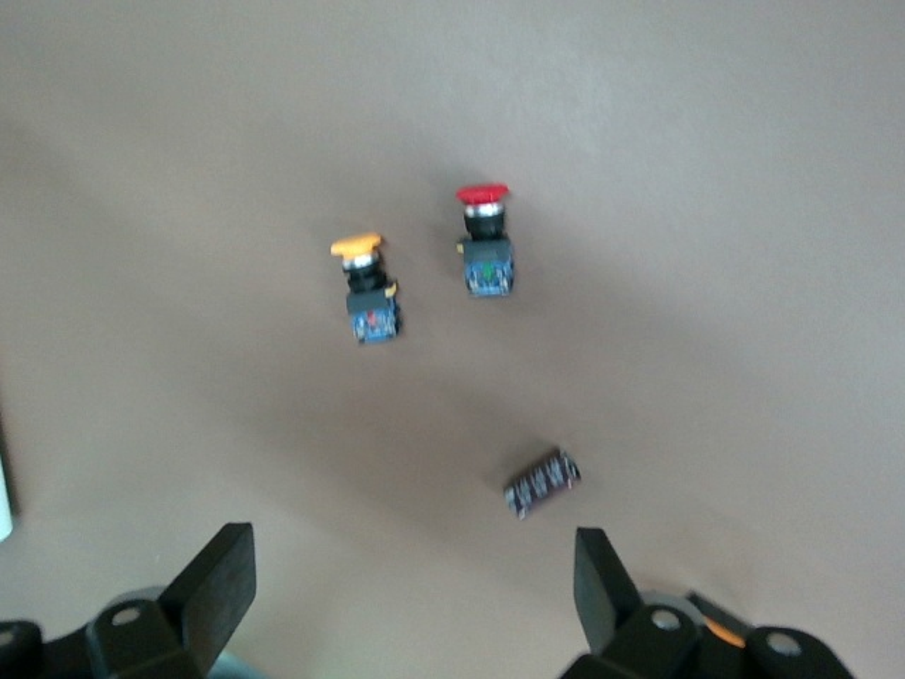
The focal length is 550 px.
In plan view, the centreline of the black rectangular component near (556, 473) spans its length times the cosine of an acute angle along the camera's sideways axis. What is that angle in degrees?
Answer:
42 degrees
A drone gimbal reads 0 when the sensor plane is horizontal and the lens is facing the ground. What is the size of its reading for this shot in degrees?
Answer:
20 degrees
